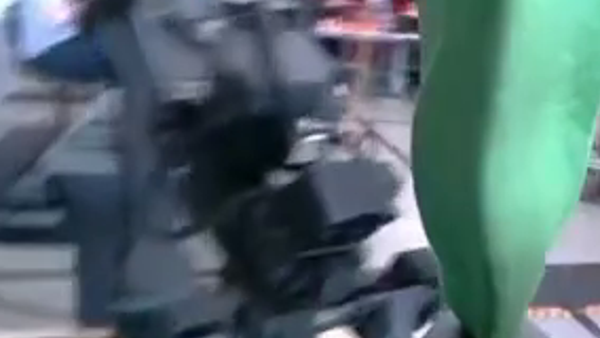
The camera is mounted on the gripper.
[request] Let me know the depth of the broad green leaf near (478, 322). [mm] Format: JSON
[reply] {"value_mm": 91}
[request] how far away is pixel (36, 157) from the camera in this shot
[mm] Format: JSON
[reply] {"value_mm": 1217}
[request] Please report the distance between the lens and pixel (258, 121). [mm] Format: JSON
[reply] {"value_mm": 369}
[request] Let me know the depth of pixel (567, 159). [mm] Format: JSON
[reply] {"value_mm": 91}
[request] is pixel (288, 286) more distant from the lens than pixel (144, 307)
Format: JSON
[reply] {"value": false}
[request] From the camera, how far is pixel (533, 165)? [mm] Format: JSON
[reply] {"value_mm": 89}
